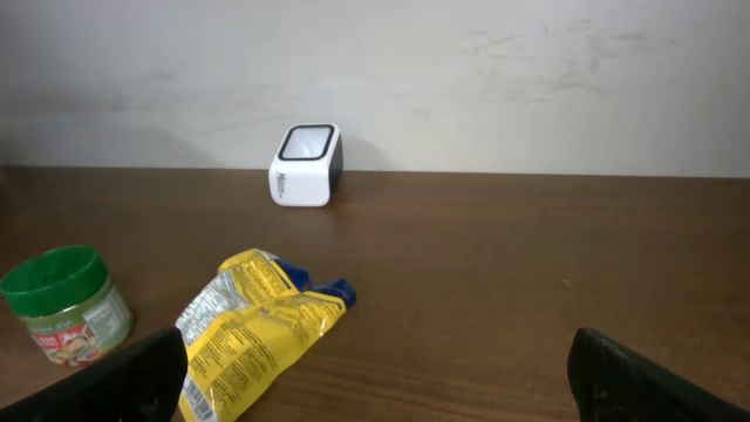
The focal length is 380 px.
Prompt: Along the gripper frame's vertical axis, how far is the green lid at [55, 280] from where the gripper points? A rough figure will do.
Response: Move the gripper 11 centimeters down.

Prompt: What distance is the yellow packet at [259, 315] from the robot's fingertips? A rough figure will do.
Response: It's 25 centimeters.

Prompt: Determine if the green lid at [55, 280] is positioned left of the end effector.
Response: yes

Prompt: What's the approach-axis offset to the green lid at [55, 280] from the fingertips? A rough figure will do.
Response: Looks like 18 centimeters.

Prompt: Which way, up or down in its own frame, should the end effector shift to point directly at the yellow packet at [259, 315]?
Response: Move down.

